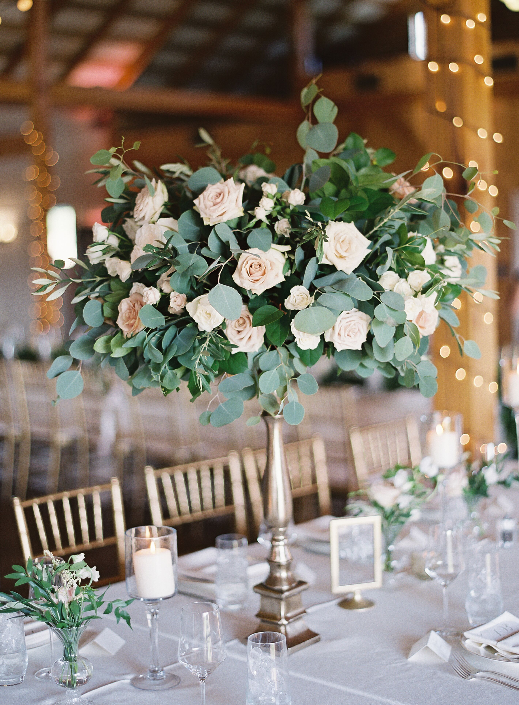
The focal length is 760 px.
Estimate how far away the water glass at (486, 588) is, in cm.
156.1
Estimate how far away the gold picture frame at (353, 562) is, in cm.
166.9
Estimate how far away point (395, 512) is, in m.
1.86
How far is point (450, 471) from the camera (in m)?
2.01
